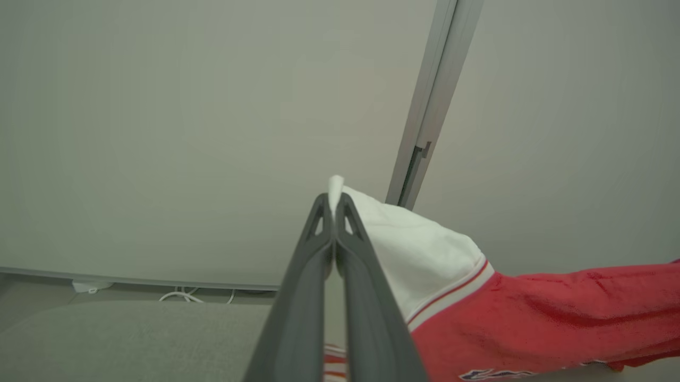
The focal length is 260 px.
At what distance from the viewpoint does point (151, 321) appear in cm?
25.3

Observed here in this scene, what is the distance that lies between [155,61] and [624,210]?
1.017 metres

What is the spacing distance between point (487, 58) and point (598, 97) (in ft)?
0.762

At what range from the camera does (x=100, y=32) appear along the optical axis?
390mm

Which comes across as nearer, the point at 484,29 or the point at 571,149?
the point at 484,29

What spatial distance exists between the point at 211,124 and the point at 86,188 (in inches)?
13.68

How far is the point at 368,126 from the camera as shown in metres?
0.474

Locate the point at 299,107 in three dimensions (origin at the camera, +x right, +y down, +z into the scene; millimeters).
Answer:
(-69, -134, 457)

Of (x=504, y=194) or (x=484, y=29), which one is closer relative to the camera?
(x=484, y=29)

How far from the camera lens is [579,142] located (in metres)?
0.486

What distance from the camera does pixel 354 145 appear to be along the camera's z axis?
49.4cm

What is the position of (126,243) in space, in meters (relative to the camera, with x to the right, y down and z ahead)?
(-0.514, 0.147, 0.609)

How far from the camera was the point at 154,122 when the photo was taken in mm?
469

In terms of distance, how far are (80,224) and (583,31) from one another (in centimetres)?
107.1

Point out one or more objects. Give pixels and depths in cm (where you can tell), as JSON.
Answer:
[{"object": "metal strip", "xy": [430, 105], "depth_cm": 45.5}, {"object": "garment", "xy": [420, 254]}]

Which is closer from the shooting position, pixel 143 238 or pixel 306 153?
pixel 306 153

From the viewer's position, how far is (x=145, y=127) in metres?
0.473

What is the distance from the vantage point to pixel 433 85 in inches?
17.26
